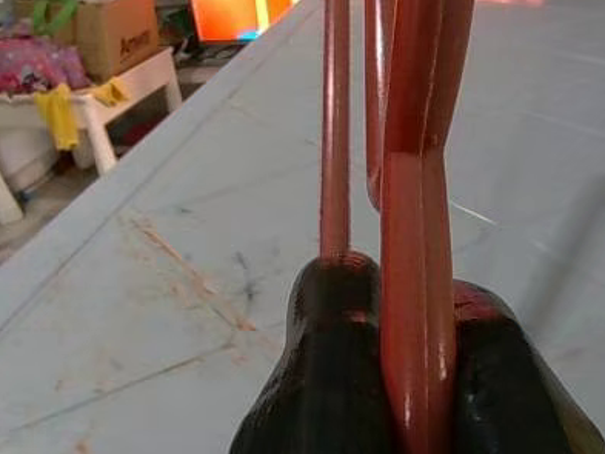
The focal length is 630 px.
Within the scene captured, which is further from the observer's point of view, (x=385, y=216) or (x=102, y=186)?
(x=102, y=186)

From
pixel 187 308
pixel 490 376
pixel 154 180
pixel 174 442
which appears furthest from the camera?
pixel 154 180

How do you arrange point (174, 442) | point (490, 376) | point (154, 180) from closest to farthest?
point (490, 376), point (174, 442), point (154, 180)

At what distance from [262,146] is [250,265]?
0.403ft

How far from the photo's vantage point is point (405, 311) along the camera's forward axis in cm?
6.7

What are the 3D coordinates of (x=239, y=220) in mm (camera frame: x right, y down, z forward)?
(-28, -2, 286)

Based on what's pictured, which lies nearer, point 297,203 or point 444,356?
point 444,356

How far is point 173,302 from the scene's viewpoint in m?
0.237

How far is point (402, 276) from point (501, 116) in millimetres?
318

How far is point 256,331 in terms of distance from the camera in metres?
0.216

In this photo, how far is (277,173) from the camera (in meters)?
0.326

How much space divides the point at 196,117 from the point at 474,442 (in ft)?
1.237

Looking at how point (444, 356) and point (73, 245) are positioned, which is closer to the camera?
point (444, 356)

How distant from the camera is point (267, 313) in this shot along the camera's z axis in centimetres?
22.4

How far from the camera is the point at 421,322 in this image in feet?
0.217

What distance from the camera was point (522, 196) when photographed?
27.4 centimetres

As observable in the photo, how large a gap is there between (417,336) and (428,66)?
31 millimetres

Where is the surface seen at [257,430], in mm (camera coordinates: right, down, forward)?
(-4, 21, 62)

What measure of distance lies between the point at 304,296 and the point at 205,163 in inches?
10.65

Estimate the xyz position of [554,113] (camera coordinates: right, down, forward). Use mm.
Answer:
(149, -67, 357)

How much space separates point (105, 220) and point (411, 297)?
257mm

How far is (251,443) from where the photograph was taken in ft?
0.201

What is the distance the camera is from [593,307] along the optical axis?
20.4 cm
